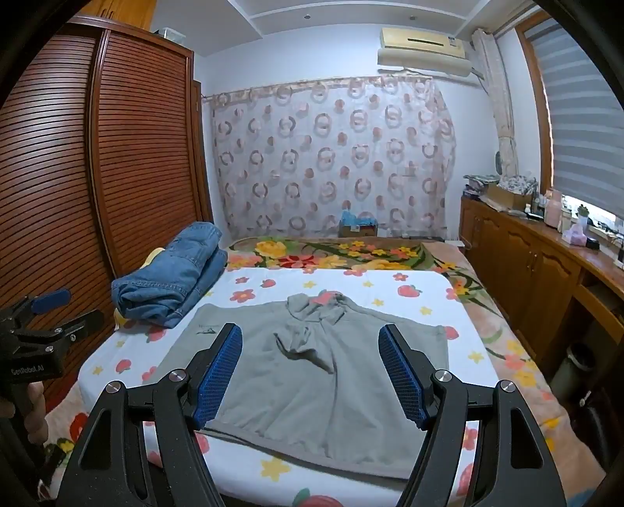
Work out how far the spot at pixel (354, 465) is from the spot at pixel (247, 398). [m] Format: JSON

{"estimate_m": 0.13}

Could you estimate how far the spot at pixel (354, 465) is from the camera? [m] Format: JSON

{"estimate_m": 0.16}

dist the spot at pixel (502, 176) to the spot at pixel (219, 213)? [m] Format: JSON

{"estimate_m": 2.61}

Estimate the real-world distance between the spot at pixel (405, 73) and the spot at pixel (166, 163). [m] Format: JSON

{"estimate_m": 2.02}

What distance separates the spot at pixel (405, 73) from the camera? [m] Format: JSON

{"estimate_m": 1.52}

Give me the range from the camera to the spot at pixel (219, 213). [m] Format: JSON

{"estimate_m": 2.32}

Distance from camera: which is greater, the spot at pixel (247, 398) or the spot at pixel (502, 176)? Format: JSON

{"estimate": "spot at pixel (502, 176)"}

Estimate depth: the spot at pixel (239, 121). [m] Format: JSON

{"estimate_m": 1.96}

